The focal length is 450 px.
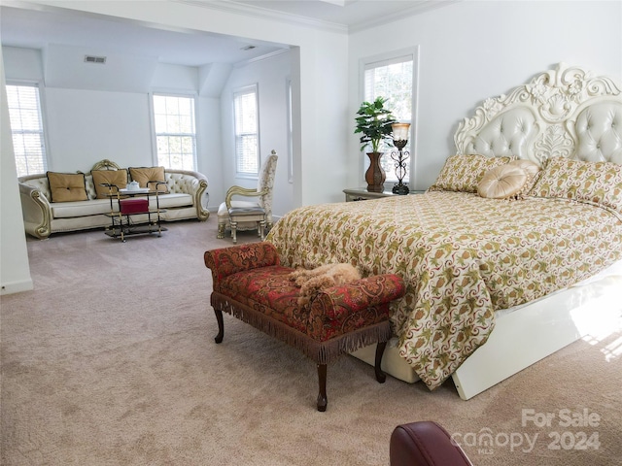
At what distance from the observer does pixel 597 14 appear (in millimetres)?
3645

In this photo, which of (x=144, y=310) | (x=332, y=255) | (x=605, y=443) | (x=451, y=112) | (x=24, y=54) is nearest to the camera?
(x=605, y=443)

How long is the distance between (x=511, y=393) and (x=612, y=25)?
10.1 ft

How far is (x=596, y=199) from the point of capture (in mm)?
3229

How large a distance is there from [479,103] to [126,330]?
152 inches

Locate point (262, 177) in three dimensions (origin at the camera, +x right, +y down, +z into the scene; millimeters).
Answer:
(-664, -772, 6234)

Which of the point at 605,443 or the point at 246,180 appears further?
the point at 246,180

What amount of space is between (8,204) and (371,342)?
3.38 m

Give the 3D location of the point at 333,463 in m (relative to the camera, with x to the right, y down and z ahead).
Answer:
(0.09, 0.92, 1.81)

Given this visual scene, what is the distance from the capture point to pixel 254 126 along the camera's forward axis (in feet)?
26.1

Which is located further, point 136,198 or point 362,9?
point 136,198

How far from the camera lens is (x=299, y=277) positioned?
2.53m

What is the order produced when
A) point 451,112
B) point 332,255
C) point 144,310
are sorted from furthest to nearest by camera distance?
point 451,112 → point 144,310 → point 332,255

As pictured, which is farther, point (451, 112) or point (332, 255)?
point (451, 112)

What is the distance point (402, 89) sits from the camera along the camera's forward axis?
17.3 feet

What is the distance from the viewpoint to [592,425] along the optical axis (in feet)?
6.66

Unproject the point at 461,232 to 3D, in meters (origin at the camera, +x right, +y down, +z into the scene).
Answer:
(0.79, 0.00, 2.39)

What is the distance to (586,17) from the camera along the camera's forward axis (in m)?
3.71

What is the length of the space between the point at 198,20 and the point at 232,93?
384cm

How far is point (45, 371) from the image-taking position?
2.59 m

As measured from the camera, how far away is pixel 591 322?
3020 millimetres

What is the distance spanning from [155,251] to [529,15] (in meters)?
4.69

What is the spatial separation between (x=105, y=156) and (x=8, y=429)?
648 cm
